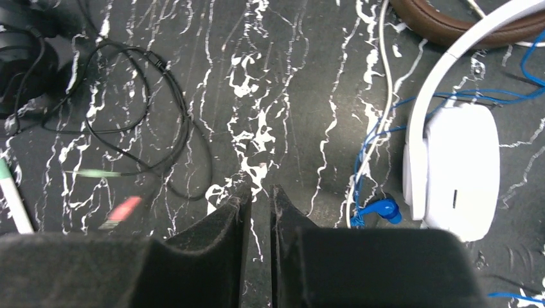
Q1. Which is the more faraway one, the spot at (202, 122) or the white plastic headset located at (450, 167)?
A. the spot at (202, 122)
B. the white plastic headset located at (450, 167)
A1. A.

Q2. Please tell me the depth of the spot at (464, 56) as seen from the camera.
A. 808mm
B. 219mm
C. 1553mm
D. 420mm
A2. B.

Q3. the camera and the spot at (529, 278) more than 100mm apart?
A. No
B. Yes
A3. B.

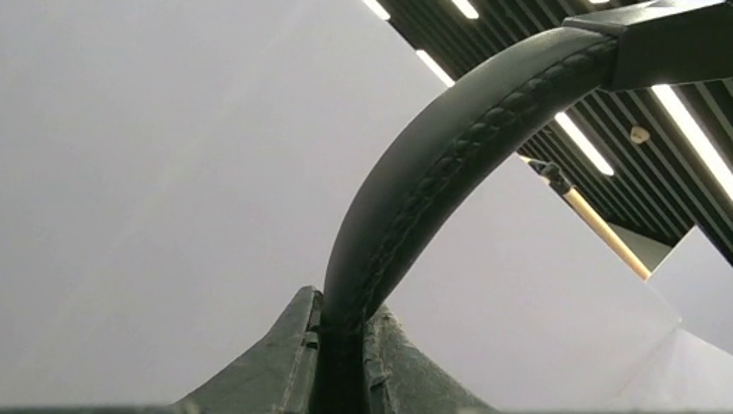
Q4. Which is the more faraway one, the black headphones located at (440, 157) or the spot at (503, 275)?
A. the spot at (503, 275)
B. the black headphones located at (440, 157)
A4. A.

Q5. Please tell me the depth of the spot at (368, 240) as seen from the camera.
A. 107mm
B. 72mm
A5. A.

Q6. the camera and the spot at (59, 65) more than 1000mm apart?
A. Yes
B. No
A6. B.

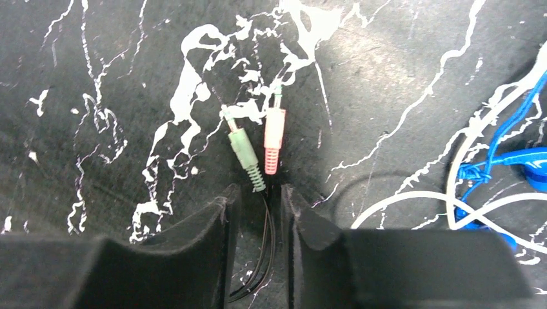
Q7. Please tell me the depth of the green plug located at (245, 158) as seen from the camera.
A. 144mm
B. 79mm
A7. A.

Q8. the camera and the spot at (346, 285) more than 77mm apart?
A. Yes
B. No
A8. B.

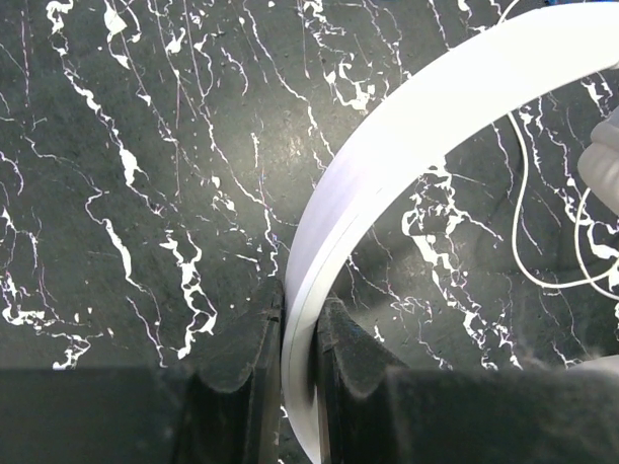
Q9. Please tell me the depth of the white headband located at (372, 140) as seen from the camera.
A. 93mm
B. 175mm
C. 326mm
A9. A.

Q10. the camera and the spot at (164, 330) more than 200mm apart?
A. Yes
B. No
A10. A.

